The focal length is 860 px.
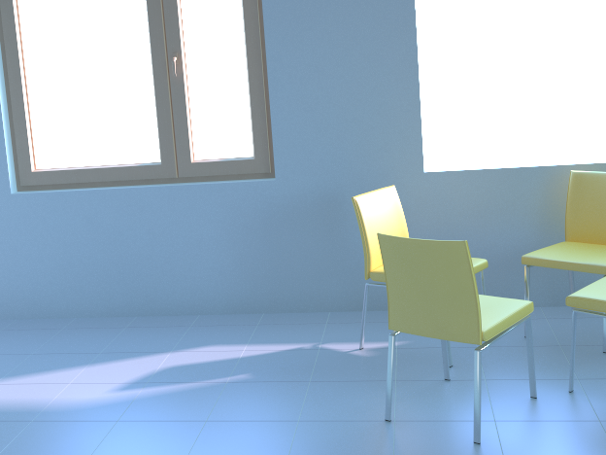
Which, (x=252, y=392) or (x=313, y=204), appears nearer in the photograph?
(x=252, y=392)

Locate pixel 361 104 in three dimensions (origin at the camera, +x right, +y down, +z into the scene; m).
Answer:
(0.30, -0.62, 4.33)

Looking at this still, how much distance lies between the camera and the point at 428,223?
4416mm

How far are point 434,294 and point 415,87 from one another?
1581 millimetres

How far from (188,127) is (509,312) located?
6.86ft

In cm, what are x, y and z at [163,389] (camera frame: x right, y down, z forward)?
(-59, 68, 364)

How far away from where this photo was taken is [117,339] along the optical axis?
4333 millimetres

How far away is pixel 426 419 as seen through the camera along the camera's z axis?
126 inches

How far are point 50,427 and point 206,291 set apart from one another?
145cm

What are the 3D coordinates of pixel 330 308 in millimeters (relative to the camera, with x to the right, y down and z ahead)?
(142, 422, 4568)

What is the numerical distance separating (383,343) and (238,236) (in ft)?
3.27

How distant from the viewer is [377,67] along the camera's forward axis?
429cm

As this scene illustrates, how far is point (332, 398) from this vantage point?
3.45m

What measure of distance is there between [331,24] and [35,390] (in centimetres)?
222

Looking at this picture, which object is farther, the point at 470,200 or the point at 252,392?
the point at 470,200

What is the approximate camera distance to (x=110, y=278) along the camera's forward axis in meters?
4.68

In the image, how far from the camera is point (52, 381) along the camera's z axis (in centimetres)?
381

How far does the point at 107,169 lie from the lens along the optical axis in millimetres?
4615

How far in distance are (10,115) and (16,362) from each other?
140cm

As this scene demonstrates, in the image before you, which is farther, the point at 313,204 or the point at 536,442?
the point at 313,204

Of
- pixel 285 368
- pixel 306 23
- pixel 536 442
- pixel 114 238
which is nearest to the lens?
pixel 536 442

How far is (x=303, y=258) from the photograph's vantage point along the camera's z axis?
4.53 meters

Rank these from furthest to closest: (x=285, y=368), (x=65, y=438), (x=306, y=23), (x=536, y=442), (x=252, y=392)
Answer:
1. (x=306, y=23)
2. (x=285, y=368)
3. (x=252, y=392)
4. (x=65, y=438)
5. (x=536, y=442)
